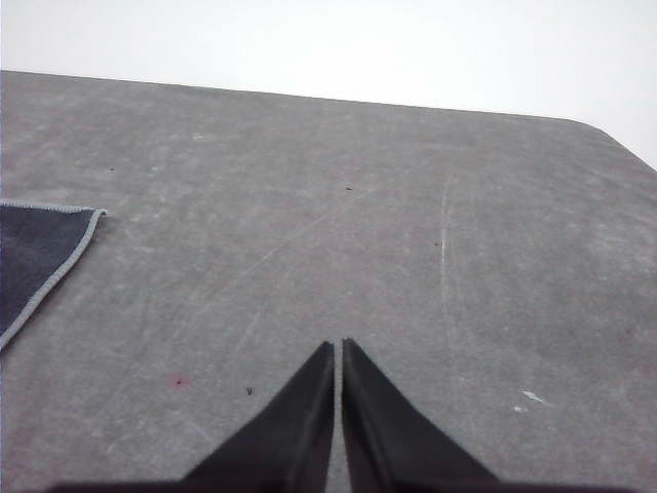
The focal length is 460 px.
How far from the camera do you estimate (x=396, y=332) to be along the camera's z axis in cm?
29.3

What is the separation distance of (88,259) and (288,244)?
0.464 ft

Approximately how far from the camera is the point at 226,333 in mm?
279

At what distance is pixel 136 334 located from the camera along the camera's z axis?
273 mm

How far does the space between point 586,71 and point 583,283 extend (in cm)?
44.8

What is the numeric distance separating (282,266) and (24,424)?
176mm

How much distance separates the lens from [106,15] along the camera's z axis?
2.079 ft

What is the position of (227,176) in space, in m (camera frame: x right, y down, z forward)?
(-0.107, -0.067, 0.452)

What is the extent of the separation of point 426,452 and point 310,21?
0.658 m

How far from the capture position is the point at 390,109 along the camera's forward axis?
26.60 inches

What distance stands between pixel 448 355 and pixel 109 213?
286mm

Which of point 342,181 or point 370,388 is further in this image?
point 342,181

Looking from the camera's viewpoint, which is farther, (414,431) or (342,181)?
(342,181)

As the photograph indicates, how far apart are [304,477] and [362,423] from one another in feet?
0.051

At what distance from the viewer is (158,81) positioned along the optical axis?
0.680 meters

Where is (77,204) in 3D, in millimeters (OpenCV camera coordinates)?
(-215, -33, 386)

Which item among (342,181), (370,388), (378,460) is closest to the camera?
(378,460)

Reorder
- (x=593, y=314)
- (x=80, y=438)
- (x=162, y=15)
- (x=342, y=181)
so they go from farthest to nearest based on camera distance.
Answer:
(x=162, y=15) → (x=342, y=181) → (x=593, y=314) → (x=80, y=438)

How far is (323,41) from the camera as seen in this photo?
2.129 feet

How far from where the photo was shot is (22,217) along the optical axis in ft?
1.181

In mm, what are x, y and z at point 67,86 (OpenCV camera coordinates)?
(-364, -214, 629)

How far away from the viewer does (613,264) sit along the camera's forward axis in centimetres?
38.2

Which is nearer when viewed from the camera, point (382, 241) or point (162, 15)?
point (382, 241)
